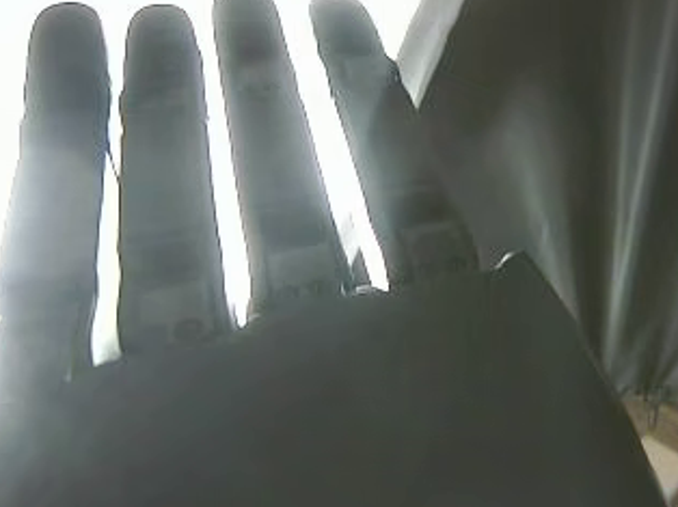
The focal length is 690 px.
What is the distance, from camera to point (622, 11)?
70.5 centimetres

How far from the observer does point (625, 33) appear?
2.341 ft

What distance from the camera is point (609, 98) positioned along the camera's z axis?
74.9 cm

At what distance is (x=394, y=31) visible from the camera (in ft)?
1.934

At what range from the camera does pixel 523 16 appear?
723 mm

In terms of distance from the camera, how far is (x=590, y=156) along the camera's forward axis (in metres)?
0.794

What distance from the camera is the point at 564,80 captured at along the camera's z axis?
0.766 metres

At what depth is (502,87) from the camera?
0.800 meters
